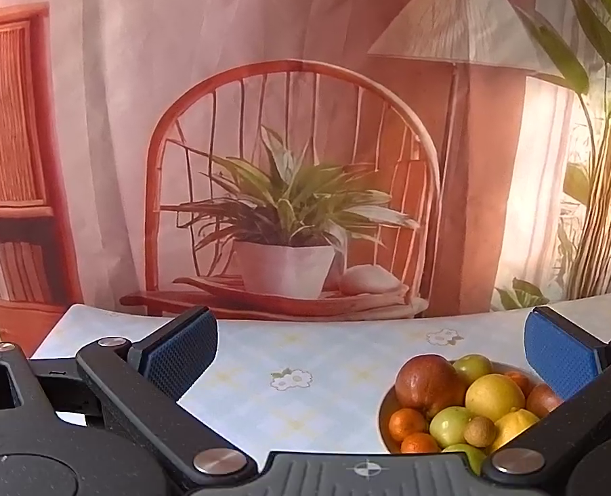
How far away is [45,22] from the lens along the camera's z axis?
56.0 centimetres

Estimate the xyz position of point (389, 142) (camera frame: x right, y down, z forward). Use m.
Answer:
(0.110, -0.138, 0.646)

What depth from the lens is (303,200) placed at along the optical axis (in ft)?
2.22

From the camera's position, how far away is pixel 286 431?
465 mm

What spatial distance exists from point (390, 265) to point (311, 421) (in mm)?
309

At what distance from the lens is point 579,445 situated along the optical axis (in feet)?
0.20

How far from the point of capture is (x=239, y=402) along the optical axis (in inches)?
19.79

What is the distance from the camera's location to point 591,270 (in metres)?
0.75

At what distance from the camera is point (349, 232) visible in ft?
2.29

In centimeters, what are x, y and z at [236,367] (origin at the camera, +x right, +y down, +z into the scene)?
(-7.9, 13.5, 55.6)

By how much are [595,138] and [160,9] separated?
25.32 inches

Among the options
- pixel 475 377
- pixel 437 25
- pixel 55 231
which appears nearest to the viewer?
pixel 475 377

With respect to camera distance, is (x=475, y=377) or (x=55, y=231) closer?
(x=475, y=377)

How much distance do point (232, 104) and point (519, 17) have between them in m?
0.40

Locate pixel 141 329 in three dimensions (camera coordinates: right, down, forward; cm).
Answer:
(-21.0, 10.6, 62.2)

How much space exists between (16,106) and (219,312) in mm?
425

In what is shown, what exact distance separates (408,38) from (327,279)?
13.74 inches

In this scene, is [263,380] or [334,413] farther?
[263,380]

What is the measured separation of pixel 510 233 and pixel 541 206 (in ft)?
0.21

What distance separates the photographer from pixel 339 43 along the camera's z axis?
0.59m

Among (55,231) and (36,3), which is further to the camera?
(55,231)

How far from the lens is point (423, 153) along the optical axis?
0.66 meters

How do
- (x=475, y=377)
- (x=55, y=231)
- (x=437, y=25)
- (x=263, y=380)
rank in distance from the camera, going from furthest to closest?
(x=55, y=231) > (x=437, y=25) > (x=263, y=380) > (x=475, y=377)
